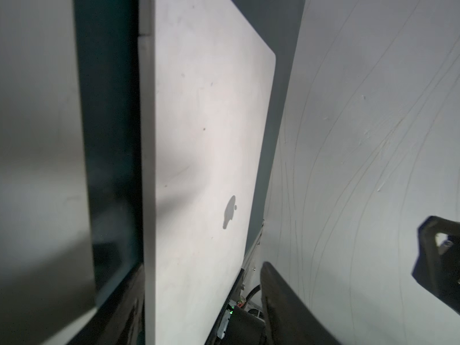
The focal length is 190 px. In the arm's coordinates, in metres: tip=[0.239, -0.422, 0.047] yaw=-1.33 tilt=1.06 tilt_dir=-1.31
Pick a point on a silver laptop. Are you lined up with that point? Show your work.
Silver laptop: pixel (204, 134)
Where the gripper would land, going straight down: (161, 254)
Gap right in the image ≈ 0.042 m
Gap up in the image ≈ 0.055 m
Image right, in the arm's axes = (cos(yaw), sin(yaw)) = (cos(-1.33), sin(-1.33)) = (0.238, -0.971)
Image up, in the arm's axes = (-sin(yaw), cos(yaw)) = (0.971, 0.238)
Move = gap right × image right + gap up × image up = 0.042 × (0.238, -0.971) + 0.055 × (0.971, 0.238) = (0.063, -0.028) m
Goal = tip + move = (0.239, -0.422) + (0.063, -0.028) = (0.302, -0.450) m
Length of the move = √(0.063² + (-0.028)²) = 0.069 m
Lined up (within 0.02 m)? 0.069 ≥ 0.02, so no
